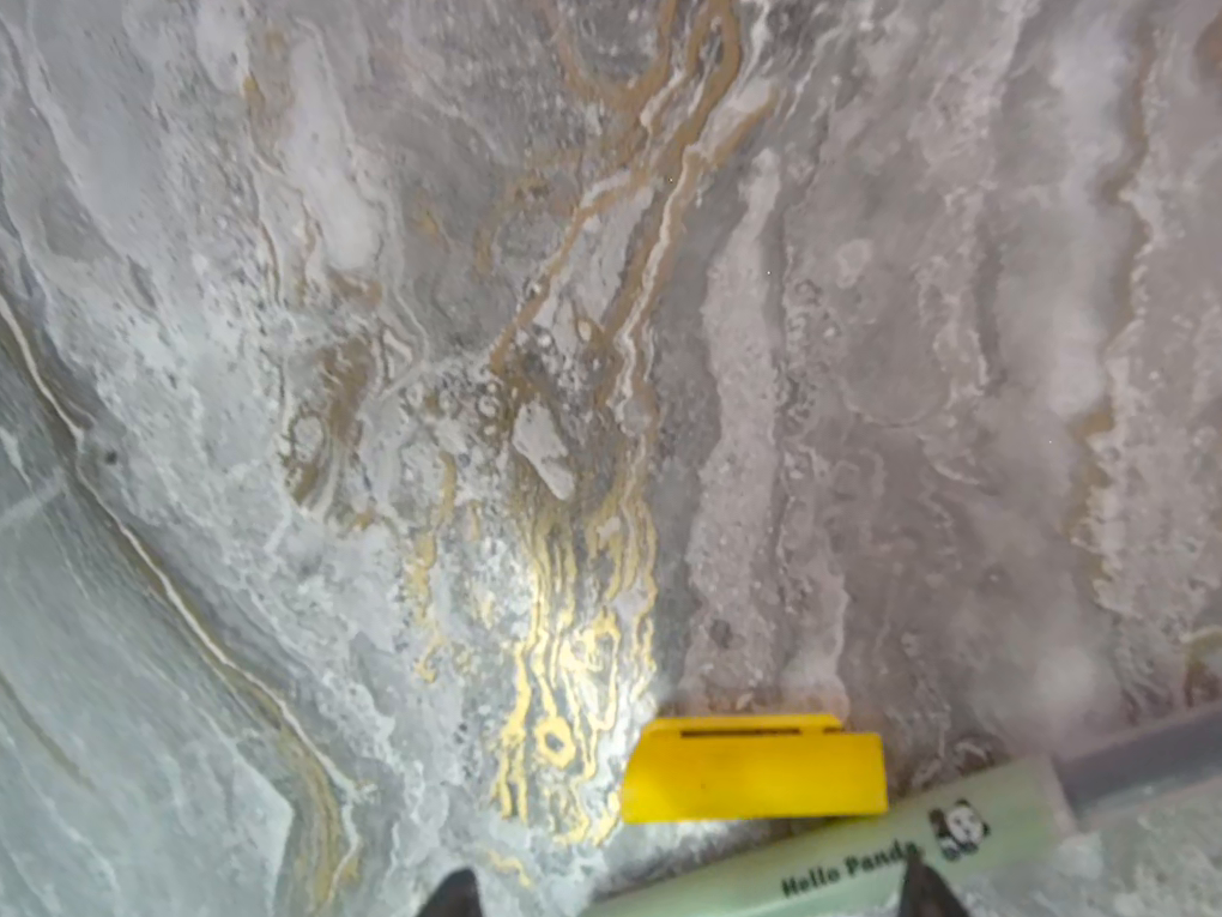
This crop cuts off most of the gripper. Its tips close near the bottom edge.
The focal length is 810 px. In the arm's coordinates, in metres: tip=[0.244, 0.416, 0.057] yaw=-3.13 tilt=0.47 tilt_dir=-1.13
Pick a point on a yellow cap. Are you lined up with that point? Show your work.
Yellow cap: pixel (752, 773)
Where the gripper would land: (718, 791)
Gap right in the picture ≈ 0.005 m
Gap up in the picture ≈ 0.003 m
Picture right, in the arm's axes = (cos(yaw), sin(yaw)) = (cos(-3.13), sin(-3.13)) = (-1.000, -0.012)
Picture up, in the arm's axes = (-sin(yaw), cos(yaw)) = (0.012, -1.000)
Move = gap right · picture right + gap up · picture up = 0.005 · (-1.000, -0.012) + 0.003 · (0.012, -1.000) = (-0.005, -0.003) m
Goal = tip + move = (0.244, 0.416) + (-0.005, -0.003) = (0.239, 0.413) m
Length of the move = √((-0.005)² + (-0.003)²) = 0.006 m
Lined up (within 0.02 m)? 0.006 < 0.02, so yes
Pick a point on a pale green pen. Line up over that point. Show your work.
Pale green pen: pixel (822, 869)
Where the gripper would land: (718, 791)
Gap right in the picture ≈ 0.016 m
Gap up in the picture ≈ -0.010 m
Picture right, in the arm's axes = (cos(yaw), sin(yaw)) = (cos(-3.13), sin(-3.13)) = (-1.000, -0.012)
Picture up, in the arm's axes = (-sin(yaw), cos(yaw)) = (0.012, -1.000)
Move = gap right · picture right + gap up · picture up = 0.016 · (-1.000, -0.012) + (-0.010) · (0.012, -1.000) = (-0.016, 0.010) m
Goal = tip + move = (0.244, 0.416) + (-0.016, 0.010) = (0.228, 0.426) m
Length of the move = √((-0.016)² + 0.010²) = 0.019 m
Lined up already (within 0.02 m)? 0.019 < 0.02, so yes
